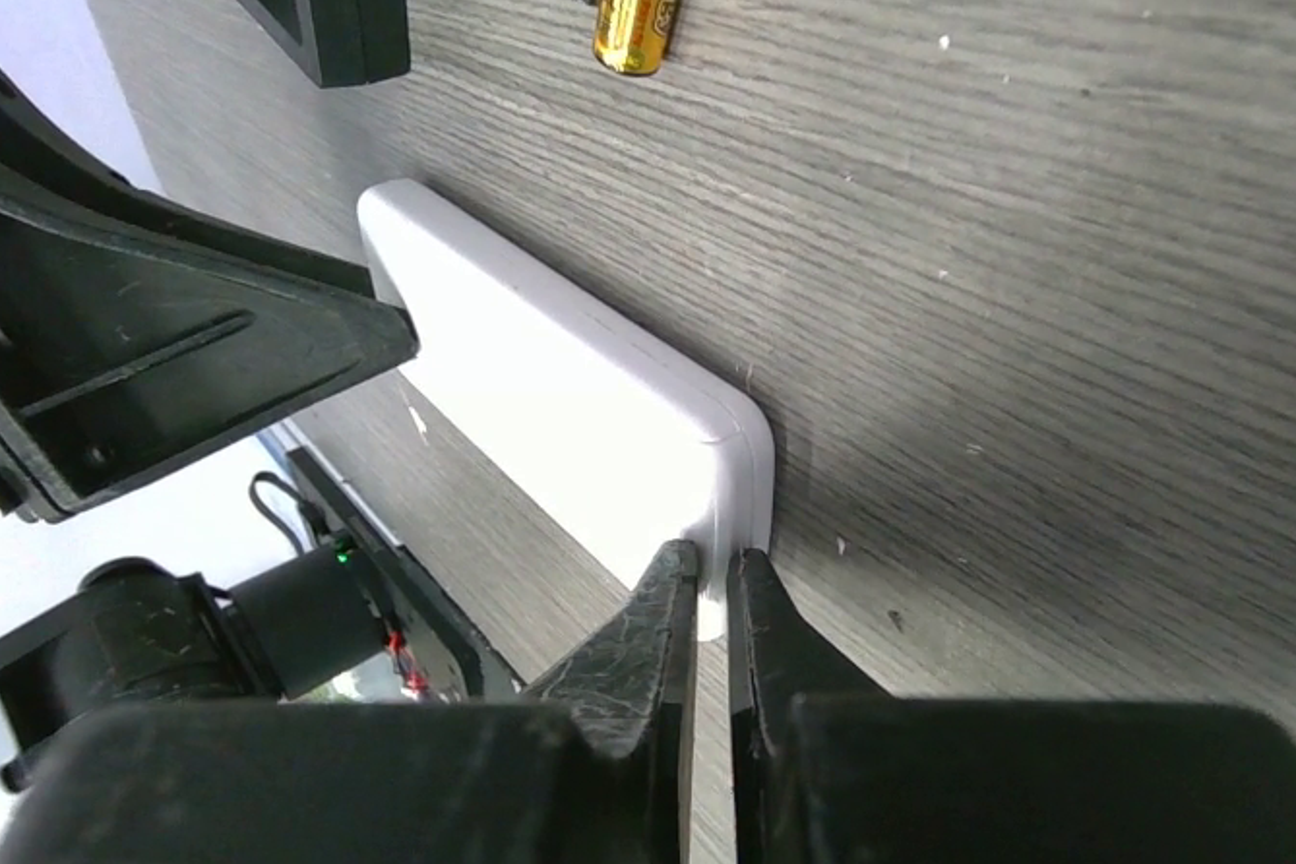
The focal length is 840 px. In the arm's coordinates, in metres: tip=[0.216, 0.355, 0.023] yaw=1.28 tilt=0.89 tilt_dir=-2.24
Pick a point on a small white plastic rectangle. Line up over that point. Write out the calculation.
Small white plastic rectangle: pixel (620, 432)
Going straight down, the gripper lands at: (771, 526)
Error right in the picture ≈ -0.021 m
Error up in the picture ≈ 0.018 m
Picture right, in the arm's axes = (cos(yaw), sin(yaw)) = (cos(1.28), sin(1.28)) = (0.287, 0.958)
Picture up, in the arm's axes = (-sin(yaw), cos(yaw)) = (-0.958, 0.287)
Move = error right × picture right + error up × picture up = -0.021 × (0.287, 0.958) + 0.018 × (-0.958, 0.287) = (-0.023, -0.015) m
Target = tip + move = (0.216, 0.355) + (-0.023, -0.015) = (0.193, 0.340) m
Length of the move = √((-0.023)² + (-0.015)²) = 0.027 m
Lined up before the move (within 0.02 m)? 0.027 ≥ 0.02, so no
